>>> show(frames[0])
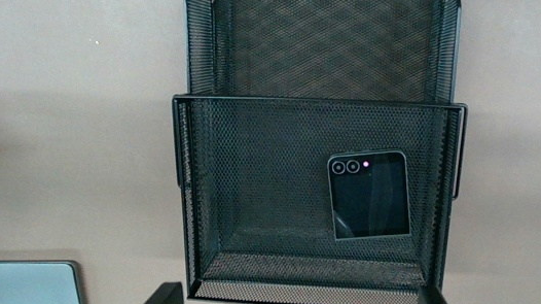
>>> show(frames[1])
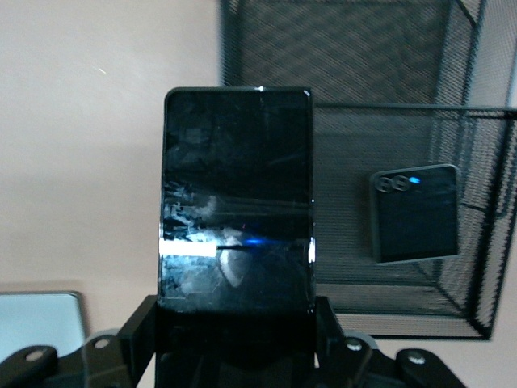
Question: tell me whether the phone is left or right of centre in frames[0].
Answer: right

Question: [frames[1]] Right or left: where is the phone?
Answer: right

